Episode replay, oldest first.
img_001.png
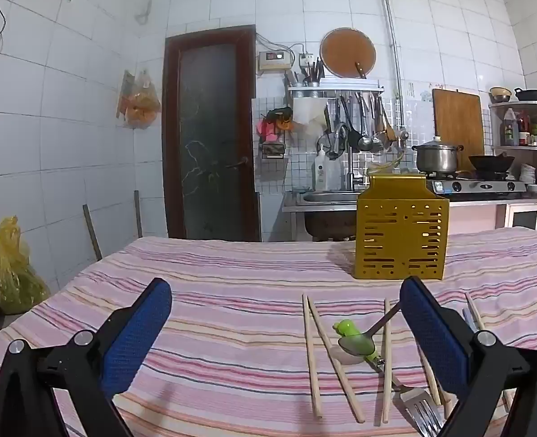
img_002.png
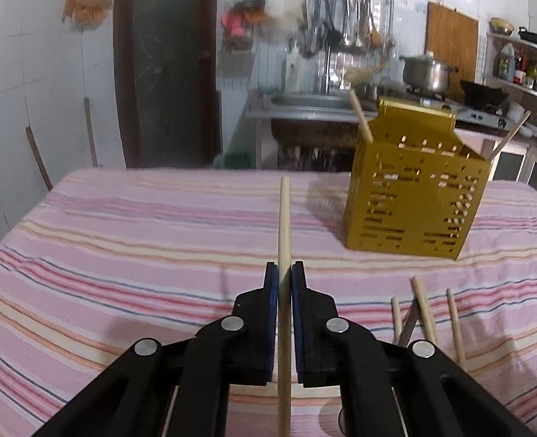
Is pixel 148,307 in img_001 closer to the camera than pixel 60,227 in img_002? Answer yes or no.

Yes

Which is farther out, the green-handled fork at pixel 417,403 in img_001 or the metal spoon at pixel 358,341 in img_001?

metal spoon

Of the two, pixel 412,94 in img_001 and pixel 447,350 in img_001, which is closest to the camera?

pixel 447,350 in img_001

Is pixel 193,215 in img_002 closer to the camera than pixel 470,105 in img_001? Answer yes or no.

Yes

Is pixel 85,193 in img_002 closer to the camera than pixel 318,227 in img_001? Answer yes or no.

Yes

